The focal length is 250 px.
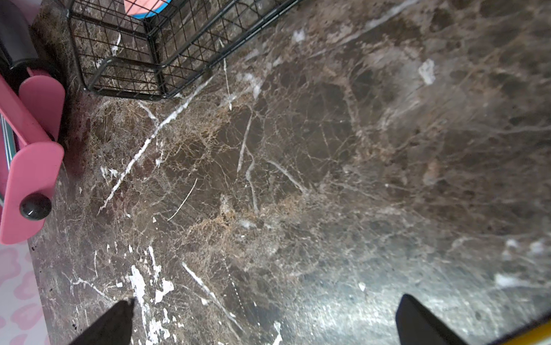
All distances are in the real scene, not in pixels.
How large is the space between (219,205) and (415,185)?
0.477 ft

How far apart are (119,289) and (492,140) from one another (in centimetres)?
41.2

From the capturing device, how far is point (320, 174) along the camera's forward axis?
0.168m

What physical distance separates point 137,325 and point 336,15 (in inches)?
7.02

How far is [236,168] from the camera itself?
20.1cm

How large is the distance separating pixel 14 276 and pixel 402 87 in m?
0.847

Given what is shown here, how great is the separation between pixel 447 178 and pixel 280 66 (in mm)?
116

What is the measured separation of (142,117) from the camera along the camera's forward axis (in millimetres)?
257

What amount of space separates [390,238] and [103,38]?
1.168ft

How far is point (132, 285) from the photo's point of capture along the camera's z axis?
12.06 inches

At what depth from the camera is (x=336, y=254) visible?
16.9 cm

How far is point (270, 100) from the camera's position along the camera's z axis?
180 mm

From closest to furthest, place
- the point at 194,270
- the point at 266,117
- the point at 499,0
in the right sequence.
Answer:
the point at 499,0 < the point at 266,117 < the point at 194,270

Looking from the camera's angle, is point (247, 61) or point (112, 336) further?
point (247, 61)

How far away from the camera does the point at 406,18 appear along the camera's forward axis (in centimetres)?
13.7

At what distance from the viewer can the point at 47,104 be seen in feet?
1.030

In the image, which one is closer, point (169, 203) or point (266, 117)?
point (266, 117)

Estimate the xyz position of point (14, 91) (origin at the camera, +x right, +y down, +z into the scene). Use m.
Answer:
(-0.348, -0.100, 0.293)

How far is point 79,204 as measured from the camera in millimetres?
362

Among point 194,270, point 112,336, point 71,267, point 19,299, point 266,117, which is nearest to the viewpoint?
point 112,336

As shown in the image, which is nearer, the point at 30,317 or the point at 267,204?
the point at 267,204

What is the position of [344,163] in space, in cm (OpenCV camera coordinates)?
(4.2, -0.5, 16.0)

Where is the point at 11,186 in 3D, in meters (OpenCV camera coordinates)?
(-0.304, 0.015, 0.253)
